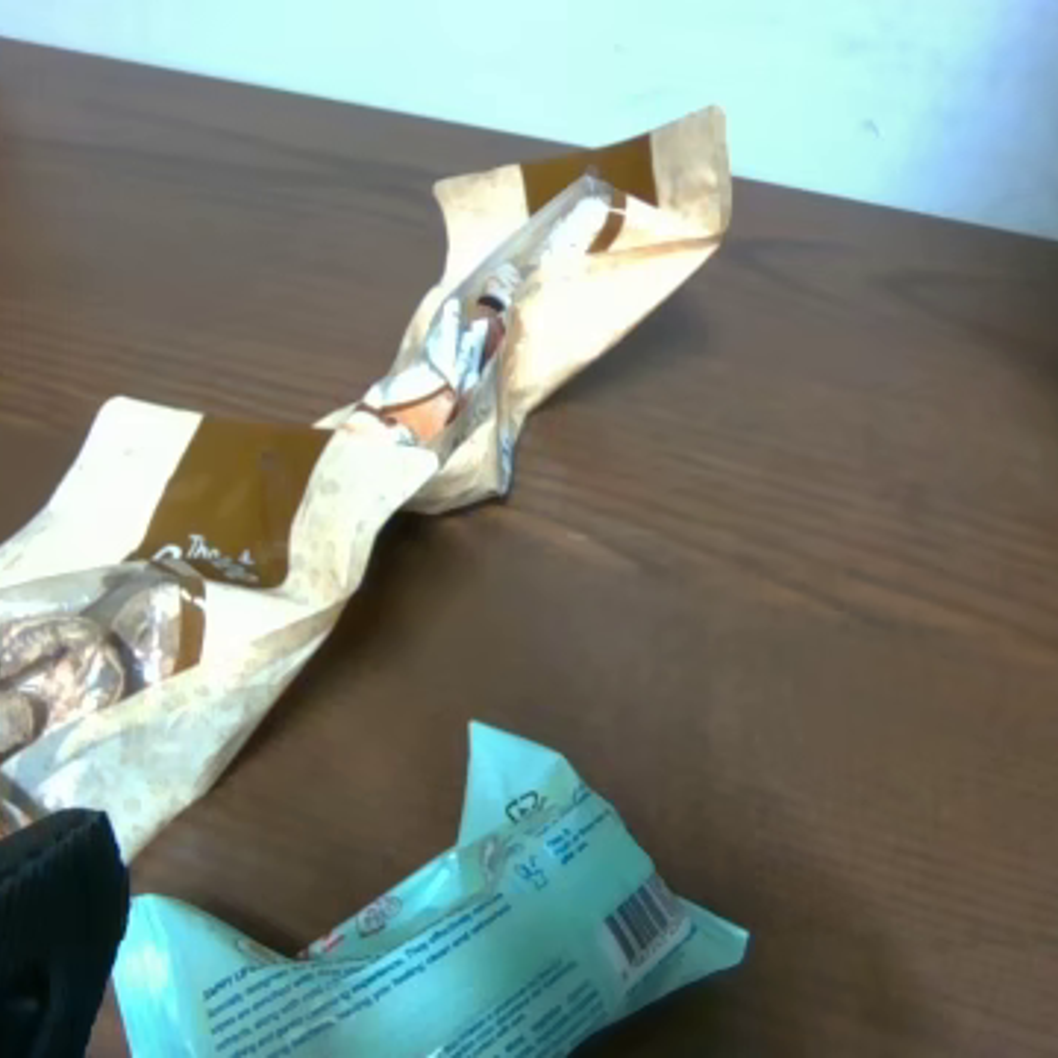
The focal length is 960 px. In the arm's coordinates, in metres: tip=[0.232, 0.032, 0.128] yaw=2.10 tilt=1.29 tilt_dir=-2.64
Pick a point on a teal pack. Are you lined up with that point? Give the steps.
Teal pack: at (530, 938)
Going straight down, the gripper lands: below the image
Gap right in the image ≈ 0.003 m
Gap up in the image ≈ 0.037 m
Image right, in the arm's axes = (cos(yaw), sin(yaw)) = (cos(2.10), sin(2.10)) = (-0.505, 0.863)
Image up, in the arm's axes = (-sin(yaw), cos(yaw)) = (-0.863, -0.505)
Move = gap right × image right + gap up × image up = 0.003 × (-0.505, 0.863) + 0.037 × (-0.863, -0.505) = (-0.033, -0.016) m
New position = tip + move = (0.232, 0.032) + (-0.033, -0.016) = (0.199, 0.016) m
Distance to move = √((-0.033)² + (-0.016)²) = 0.037 m
Lined up (within 0.02 m)? 0.037 ≥ 0.02, so no
